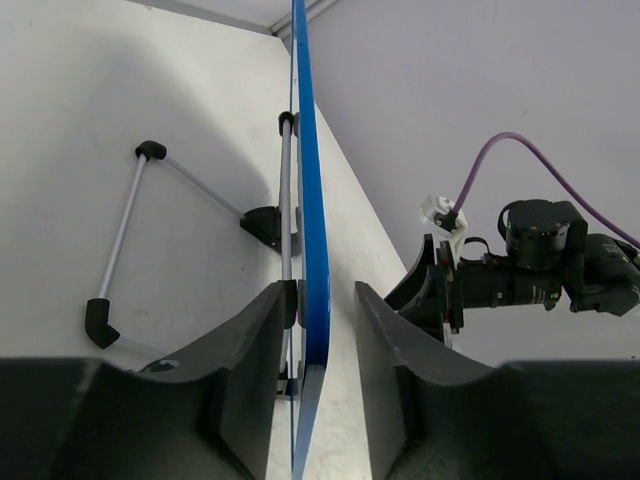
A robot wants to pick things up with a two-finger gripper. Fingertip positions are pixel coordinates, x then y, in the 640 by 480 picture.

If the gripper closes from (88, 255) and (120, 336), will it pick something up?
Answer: No

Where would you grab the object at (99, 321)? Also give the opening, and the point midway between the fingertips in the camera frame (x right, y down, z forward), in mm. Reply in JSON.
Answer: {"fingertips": [[42, 326], [143, 328]], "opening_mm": 54, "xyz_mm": [-116, 42, 202]}

